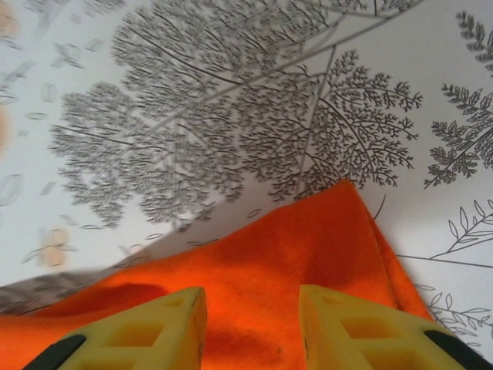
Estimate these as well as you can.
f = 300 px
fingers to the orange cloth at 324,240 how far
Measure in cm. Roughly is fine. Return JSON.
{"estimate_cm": 3}
